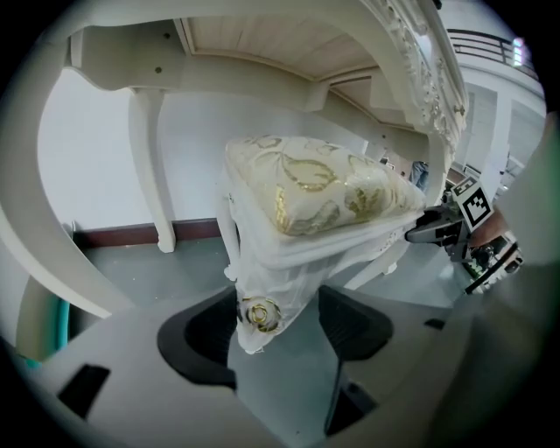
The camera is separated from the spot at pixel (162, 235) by 0.419 m.
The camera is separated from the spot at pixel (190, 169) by 0.386 m.
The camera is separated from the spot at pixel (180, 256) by 0.461 m.
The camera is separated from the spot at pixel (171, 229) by 0.454 m.
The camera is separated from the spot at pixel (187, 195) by 0.440 m.
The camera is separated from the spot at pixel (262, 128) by 0.381 m.
